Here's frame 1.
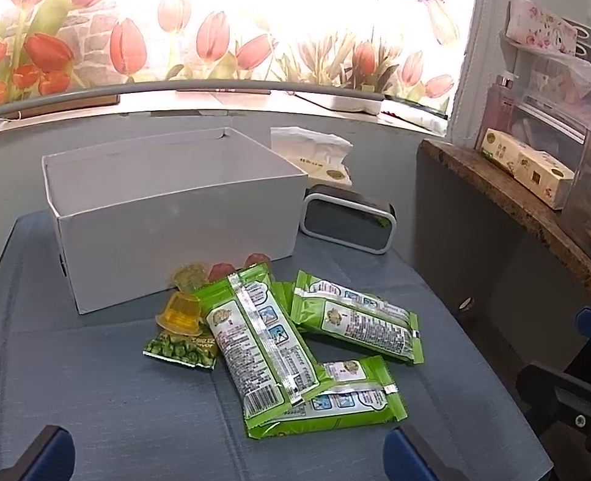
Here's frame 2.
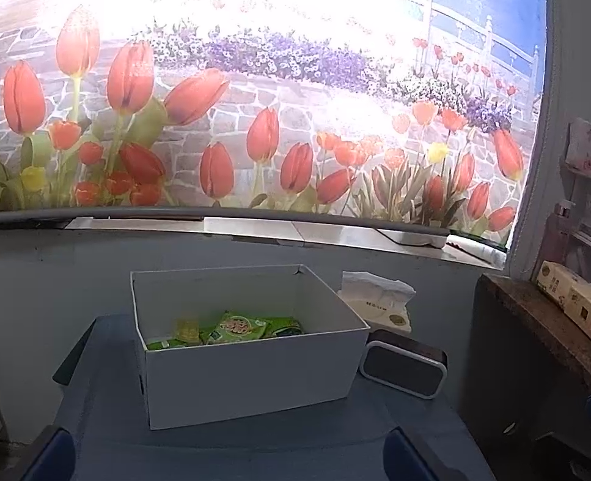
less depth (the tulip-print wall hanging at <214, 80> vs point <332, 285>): tulip-print wall hanging at <214, 80>
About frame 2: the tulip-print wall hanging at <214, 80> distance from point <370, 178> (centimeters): 34
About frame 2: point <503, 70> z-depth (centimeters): 72
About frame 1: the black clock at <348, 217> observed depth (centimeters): 54
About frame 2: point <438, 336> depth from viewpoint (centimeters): 89
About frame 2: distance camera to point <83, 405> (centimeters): 39
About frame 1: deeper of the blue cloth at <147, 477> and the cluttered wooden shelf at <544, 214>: cluttered wooden shelf
